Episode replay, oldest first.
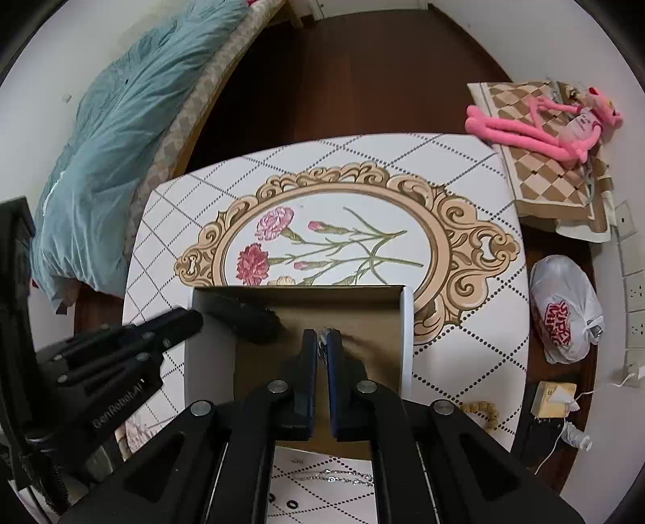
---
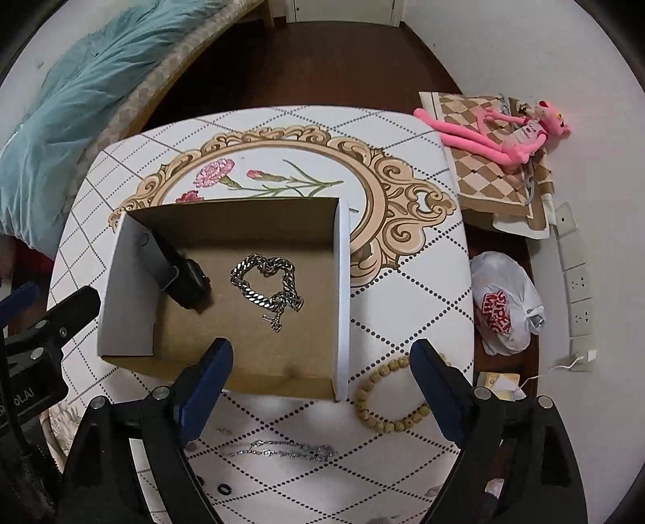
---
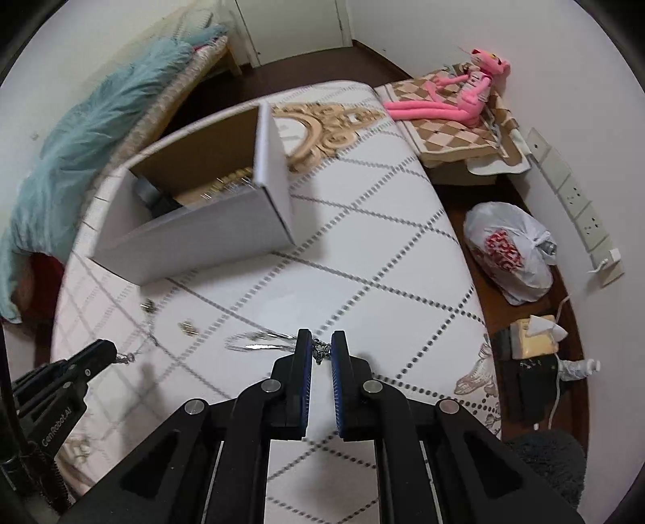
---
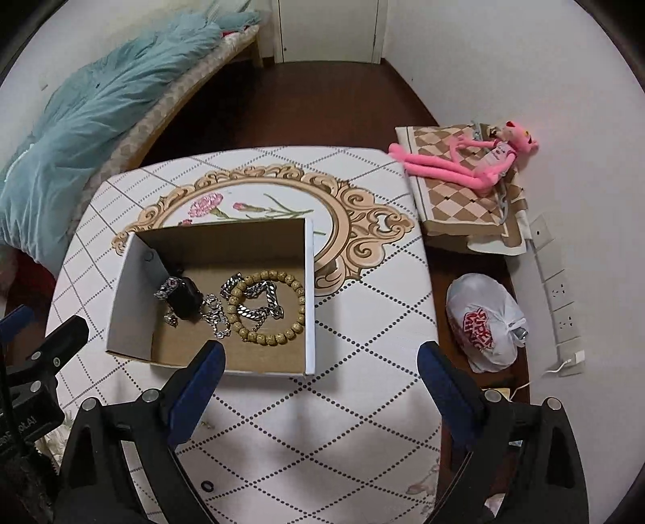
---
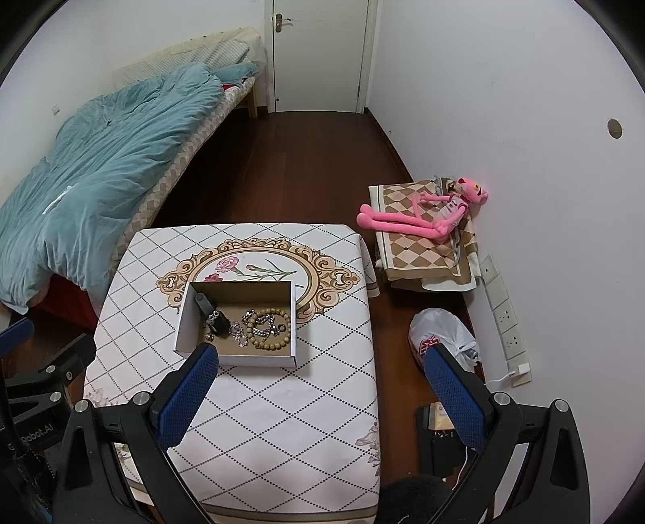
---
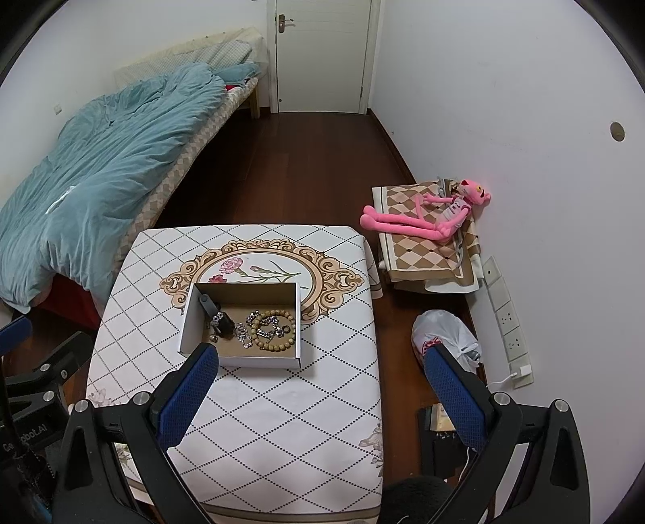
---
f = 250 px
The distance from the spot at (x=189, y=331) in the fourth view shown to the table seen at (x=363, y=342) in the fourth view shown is 17.3 cm.
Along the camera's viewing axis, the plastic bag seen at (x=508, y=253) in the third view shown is 42.0 cm out.
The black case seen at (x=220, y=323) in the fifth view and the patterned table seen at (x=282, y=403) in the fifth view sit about 16.2 cm from each other.
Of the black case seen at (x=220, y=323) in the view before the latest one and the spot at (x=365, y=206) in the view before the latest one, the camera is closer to the black case seen at (x=220, y=323) in the view before the latest one.
